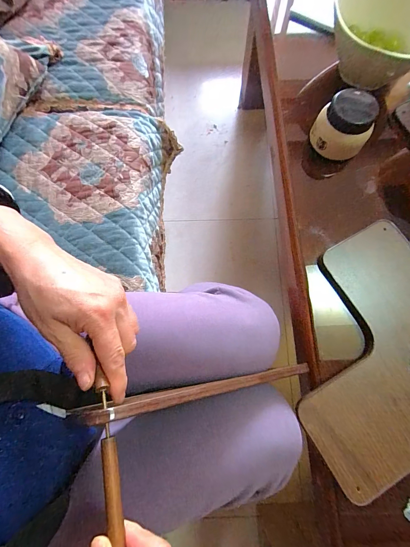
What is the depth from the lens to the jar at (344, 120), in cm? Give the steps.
Edges: (368, 92), (324, 158)
Physical size across the line of sight ~ 12.0 cm
Apparent size = sqrt((368 - 324)**2 + (158 - 92)**2) = 79 px
Focal length ~ 280 px
Distance from the camera = focal length * physical size / apparent size = 280 * 12.0 / 79 = 42.5 cm
